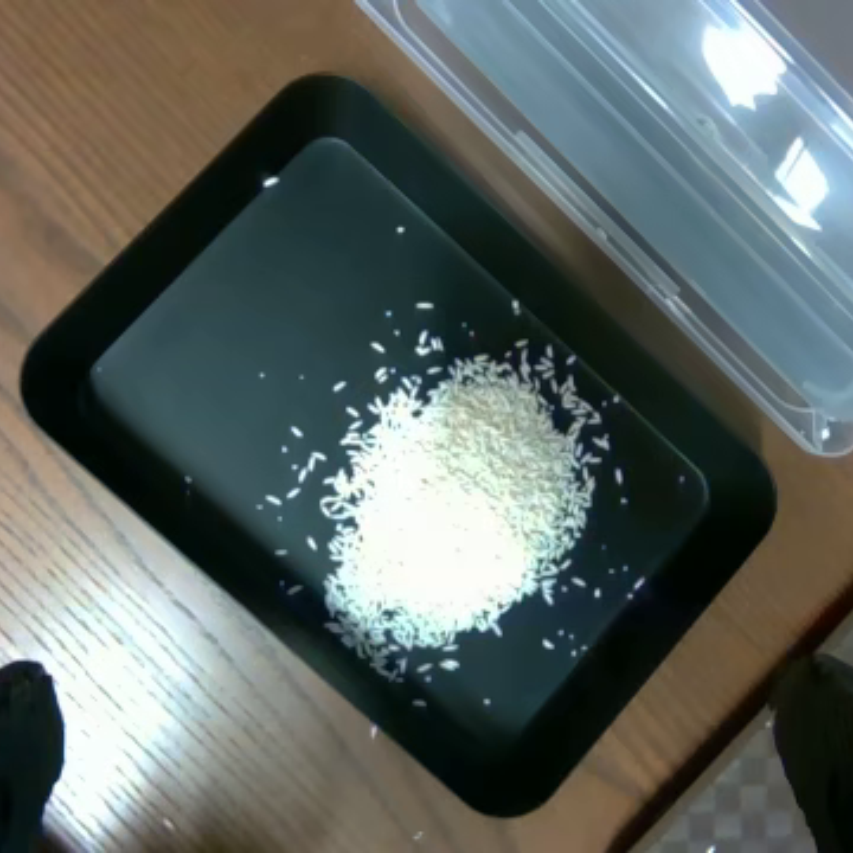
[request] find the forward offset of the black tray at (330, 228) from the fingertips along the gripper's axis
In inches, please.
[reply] 11.1 inches
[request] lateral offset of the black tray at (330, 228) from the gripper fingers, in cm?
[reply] 3.7 centimetres to the left
